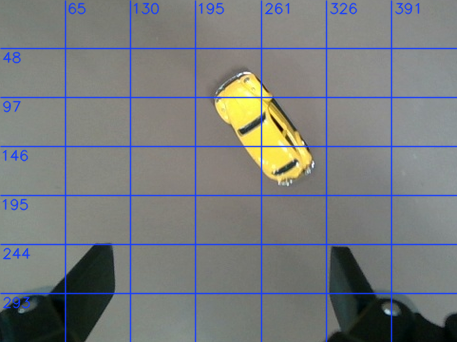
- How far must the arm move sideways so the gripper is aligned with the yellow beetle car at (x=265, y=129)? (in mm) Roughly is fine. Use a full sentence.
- Measured sideways from the fingers, the position of the yellow beetle car at (x=265, y=129) is 26 millimetres right.
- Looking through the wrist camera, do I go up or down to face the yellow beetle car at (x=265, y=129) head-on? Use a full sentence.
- In this camera frame, the fingers aim at the yellow beetle car at (x=265, y=129) once they move up.
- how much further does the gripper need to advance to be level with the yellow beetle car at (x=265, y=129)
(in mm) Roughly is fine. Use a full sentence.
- Along the tool axis, the yellow beetle car at (x=265, y=129) sits beyond the tool tip by 154 millimetres.
